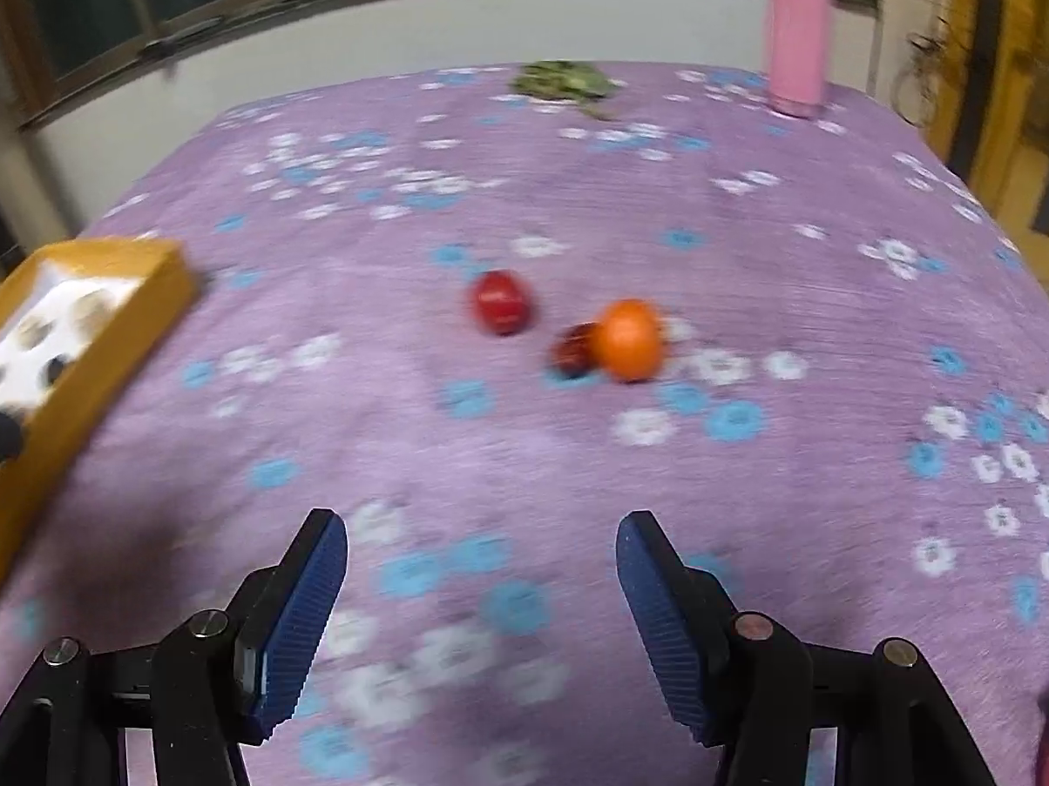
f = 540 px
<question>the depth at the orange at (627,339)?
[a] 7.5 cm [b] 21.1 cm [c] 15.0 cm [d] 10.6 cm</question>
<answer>[b]</answer>
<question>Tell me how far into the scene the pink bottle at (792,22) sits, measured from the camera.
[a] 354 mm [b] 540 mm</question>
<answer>[a]</answer>
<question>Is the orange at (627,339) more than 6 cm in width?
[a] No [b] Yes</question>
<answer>[a]</answer>
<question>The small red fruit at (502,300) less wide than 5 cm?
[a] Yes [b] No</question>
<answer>[a]</answer>
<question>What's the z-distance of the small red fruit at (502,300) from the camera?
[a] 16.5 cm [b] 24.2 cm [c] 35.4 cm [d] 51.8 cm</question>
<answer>[b]</answer>
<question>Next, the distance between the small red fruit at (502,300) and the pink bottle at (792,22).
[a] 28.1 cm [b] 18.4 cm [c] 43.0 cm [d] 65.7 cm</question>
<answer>[c]</answer>
